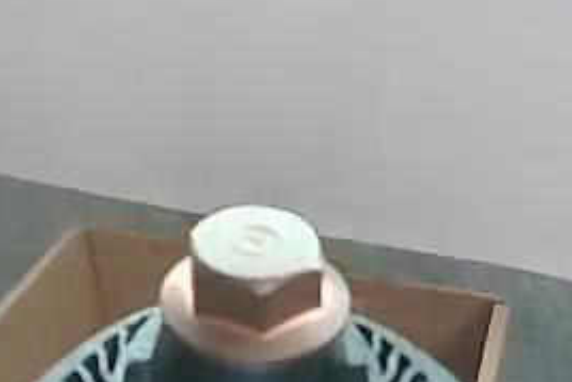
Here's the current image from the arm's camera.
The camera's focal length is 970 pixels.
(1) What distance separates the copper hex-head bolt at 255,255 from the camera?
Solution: About 0.109 metres.
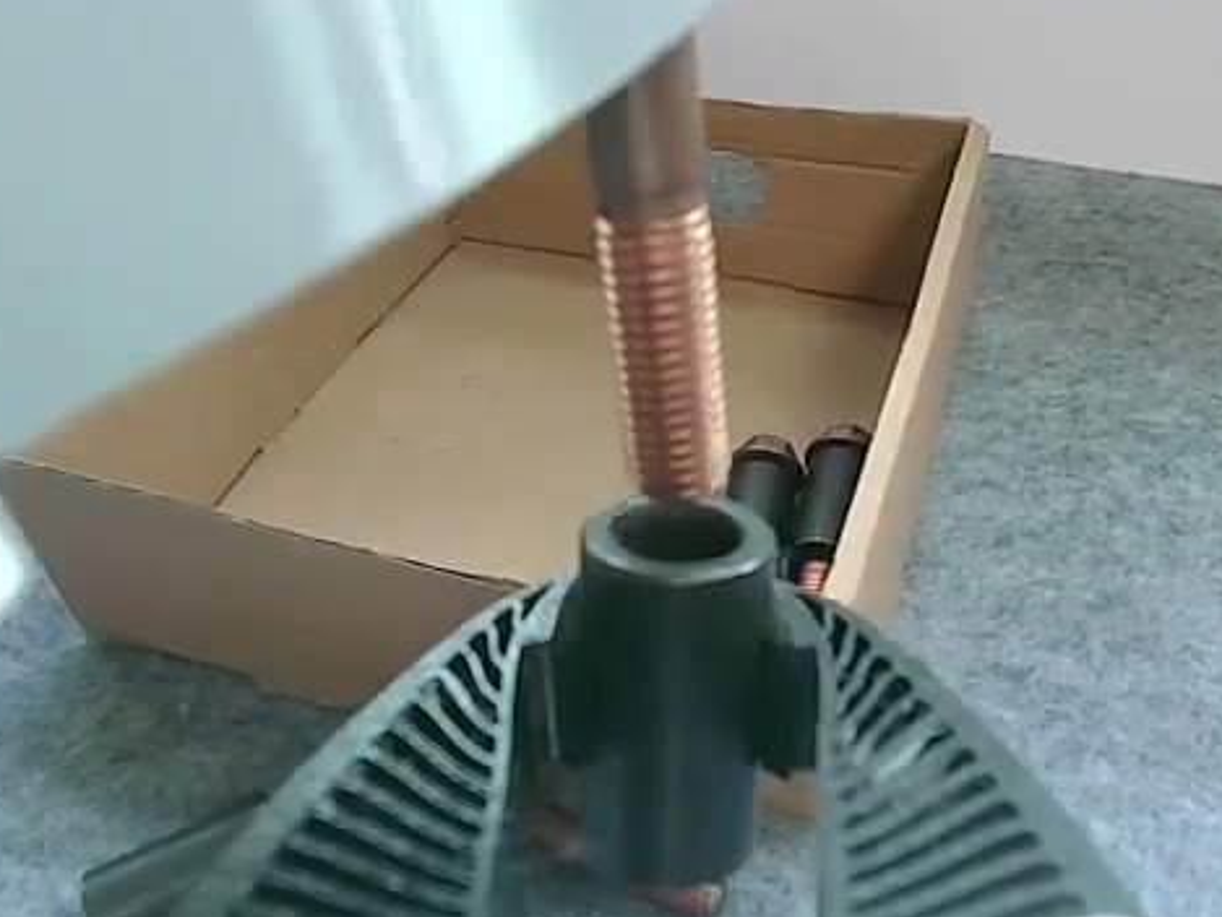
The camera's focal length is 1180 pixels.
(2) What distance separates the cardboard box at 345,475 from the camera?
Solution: About 0.330 metres.
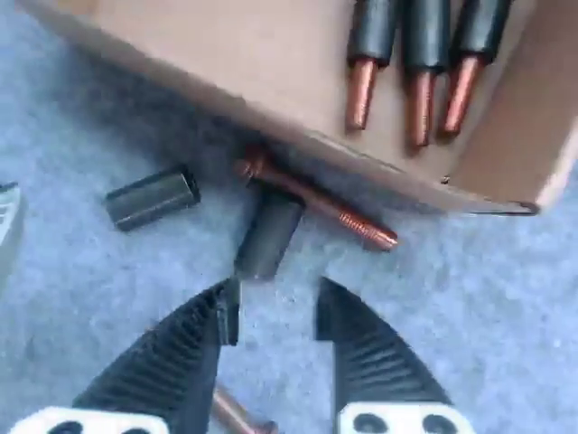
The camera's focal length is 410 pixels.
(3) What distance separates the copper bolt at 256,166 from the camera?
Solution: About 0.176 metres.
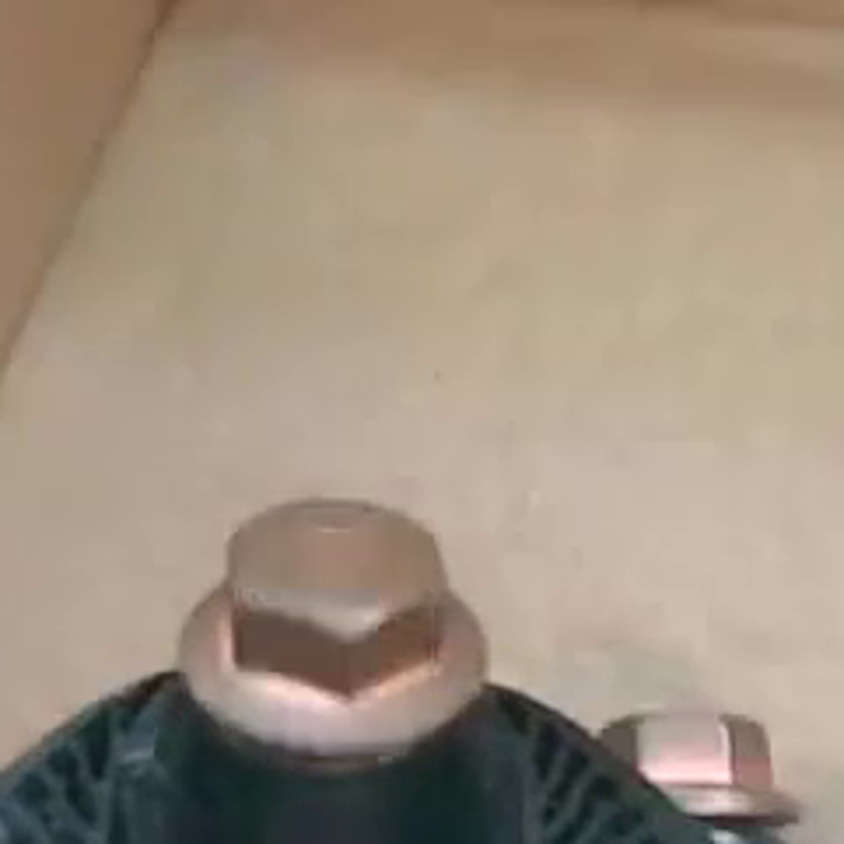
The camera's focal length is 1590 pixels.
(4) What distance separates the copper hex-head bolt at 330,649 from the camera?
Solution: About 0.103 metres.
